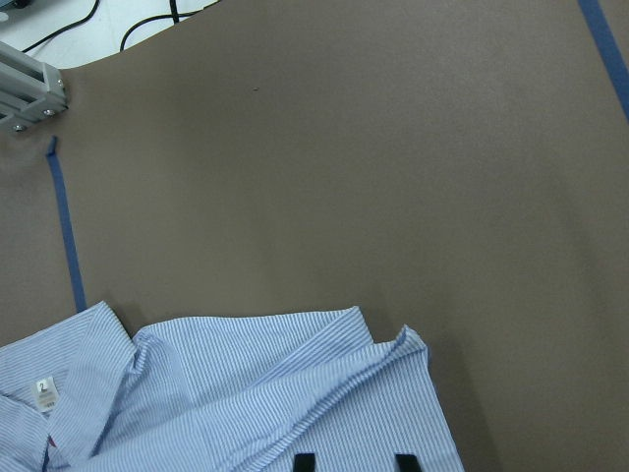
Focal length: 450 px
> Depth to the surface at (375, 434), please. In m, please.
0.272 m
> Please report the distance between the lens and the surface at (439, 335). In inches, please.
10.8 in
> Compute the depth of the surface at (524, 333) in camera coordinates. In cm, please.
26.2 cm
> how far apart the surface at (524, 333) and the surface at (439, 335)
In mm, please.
47 mm
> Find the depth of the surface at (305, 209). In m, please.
0.309 m
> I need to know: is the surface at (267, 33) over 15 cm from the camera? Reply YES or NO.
YES
